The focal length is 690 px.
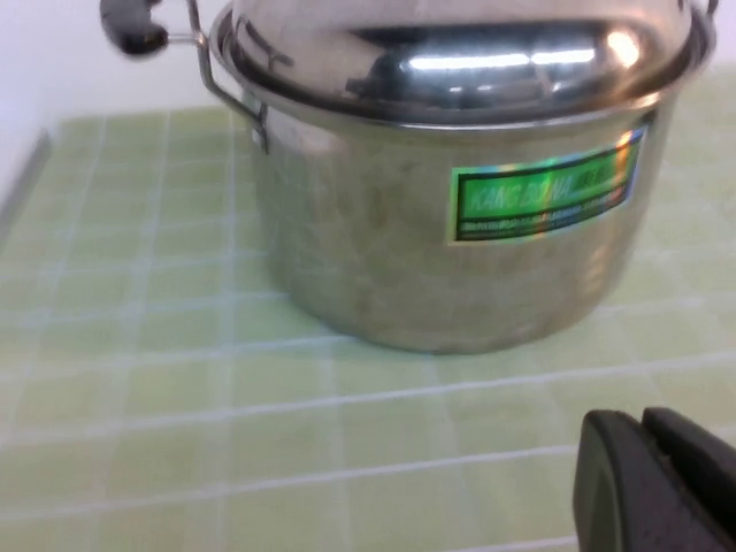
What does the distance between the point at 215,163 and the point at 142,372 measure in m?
0.206

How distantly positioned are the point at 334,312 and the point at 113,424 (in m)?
0.110

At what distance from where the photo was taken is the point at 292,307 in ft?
1.186

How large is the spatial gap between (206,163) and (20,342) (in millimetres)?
192

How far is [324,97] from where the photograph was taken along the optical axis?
0.259 m

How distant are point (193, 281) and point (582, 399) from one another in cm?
21.1

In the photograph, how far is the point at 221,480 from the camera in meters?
0.278

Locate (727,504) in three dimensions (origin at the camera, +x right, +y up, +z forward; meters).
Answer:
(0.044, -0.027, 0.085)

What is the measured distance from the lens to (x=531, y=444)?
28.8cm

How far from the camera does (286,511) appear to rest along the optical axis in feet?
0.872

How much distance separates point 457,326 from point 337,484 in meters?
0.088

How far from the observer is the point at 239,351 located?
13.27 inches

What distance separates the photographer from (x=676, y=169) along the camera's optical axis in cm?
45.7

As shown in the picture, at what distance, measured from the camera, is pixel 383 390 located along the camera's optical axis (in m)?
0.313

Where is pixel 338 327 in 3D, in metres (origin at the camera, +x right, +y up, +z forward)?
(-0.012, -0.021, 0.340)

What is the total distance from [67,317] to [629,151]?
28.1cm

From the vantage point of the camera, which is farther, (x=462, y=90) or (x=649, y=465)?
(x=462, y=90)

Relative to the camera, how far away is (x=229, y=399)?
31.2cm

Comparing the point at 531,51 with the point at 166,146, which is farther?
the point at 166,146

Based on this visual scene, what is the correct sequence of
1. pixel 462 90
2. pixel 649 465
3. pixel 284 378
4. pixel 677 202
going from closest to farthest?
pixel 649 465, pixel 462 90, pixel 284 378, pixel 677 202

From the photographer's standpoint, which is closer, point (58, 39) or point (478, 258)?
point (478, 258)

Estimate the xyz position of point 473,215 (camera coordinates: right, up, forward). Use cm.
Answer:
(4.2, 2.7, 26.9)

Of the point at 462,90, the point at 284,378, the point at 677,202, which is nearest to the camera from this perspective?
the point at 462,90
